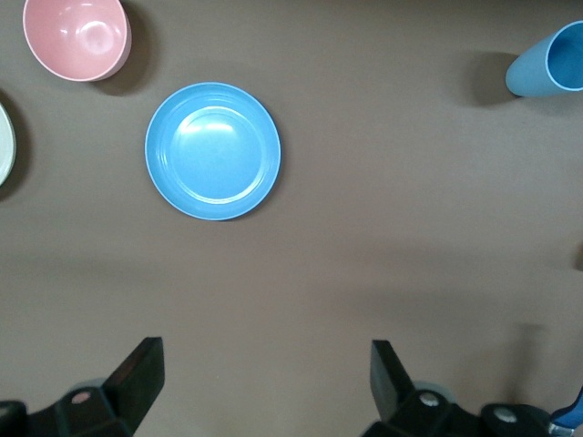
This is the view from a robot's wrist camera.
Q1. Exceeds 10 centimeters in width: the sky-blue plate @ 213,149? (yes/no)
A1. yes

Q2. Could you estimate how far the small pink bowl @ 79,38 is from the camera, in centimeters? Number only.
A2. 49.8

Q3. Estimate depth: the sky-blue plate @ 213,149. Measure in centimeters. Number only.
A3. 53.0

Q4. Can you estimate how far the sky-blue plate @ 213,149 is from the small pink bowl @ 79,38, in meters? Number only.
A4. 0.242

